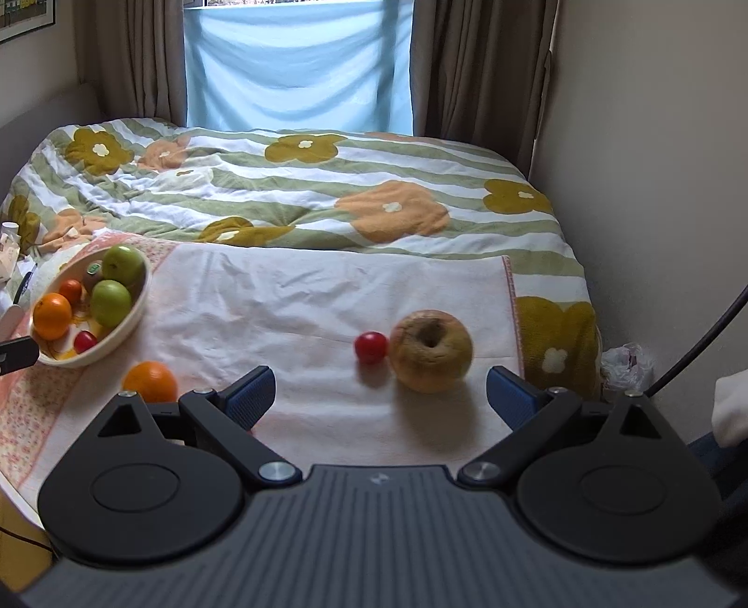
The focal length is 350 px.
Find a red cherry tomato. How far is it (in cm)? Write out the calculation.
Pixel: (370, 347)
Edge pixels: (371, 331), (371, 367)
Size in the image = 367 - 331 = 36 px
Physical size ≈ 3.3 cm
Depth = focal length · physical size / size in the image = 350 · 3.3 / 36 = 32.1 cm
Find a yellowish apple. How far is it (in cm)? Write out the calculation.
Pixel: (431, 351)
Edge pixels: (388, 351), (473, 351)
Size in the image = 473 - 388 = 85 px
Physical size ≈ 6.9 cm
Depth = focal length · physical size / size in the image = 350 · 6.9 / 85 = 28.4 cm
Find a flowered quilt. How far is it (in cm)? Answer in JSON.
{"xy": [304, 187], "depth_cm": 92.6}
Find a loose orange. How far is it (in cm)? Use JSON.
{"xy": [151, 381], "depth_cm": 23.6}
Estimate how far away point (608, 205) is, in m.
0.797
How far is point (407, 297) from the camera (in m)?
0.386
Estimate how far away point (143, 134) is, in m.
1.173
